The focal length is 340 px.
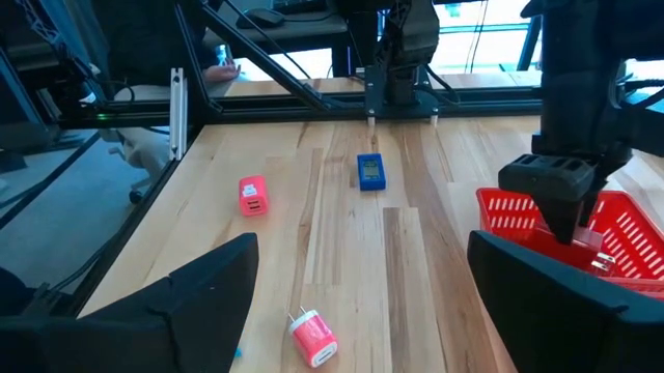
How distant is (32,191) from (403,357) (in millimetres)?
2389

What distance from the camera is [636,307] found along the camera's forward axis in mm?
60

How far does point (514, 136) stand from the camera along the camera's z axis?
0.538 meters

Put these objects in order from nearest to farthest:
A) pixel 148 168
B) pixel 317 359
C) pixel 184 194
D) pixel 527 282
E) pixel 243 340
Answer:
pixel 527 282
pixel 317 359
pixel 243 340
pixel 184 194
pixel 148 168

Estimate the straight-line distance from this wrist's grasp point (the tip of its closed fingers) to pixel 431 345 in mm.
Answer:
240

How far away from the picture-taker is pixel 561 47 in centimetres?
25.3

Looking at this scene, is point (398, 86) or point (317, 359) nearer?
point (317, 359)

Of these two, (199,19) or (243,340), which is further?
(199,19)

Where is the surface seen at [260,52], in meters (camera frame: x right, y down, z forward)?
(-0.126, -0.219, 0.546)

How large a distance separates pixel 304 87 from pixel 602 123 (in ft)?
1.416

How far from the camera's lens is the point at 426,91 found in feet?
1.898

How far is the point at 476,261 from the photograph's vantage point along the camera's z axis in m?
0.102

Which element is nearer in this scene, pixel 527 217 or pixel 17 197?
pixel 527 217

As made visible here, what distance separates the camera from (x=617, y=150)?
268 millimetres

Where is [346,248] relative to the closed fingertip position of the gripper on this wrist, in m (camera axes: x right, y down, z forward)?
(-0.001, 0.054, 0.281)

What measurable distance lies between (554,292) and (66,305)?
44.1cm

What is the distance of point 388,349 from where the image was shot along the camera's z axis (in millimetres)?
300

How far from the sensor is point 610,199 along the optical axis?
35.2cm

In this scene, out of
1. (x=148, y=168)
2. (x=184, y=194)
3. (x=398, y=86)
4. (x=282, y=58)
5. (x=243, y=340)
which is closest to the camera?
(x=243, y=340)

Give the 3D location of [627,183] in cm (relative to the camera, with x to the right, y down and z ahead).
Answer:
(38.5, -0.3, 44.1)

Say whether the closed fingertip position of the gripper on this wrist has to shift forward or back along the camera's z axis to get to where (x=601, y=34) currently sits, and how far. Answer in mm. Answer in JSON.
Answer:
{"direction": "forward", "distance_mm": 124}

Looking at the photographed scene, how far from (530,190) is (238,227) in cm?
32.7

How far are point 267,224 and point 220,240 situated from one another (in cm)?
5.9

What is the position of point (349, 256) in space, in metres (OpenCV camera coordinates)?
(0.013, 0.080, 0.381)

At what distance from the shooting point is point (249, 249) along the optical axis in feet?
0.310

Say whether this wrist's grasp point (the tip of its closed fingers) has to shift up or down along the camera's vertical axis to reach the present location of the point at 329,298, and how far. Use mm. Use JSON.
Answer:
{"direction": "down", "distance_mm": 97}

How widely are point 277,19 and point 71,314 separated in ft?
2.572
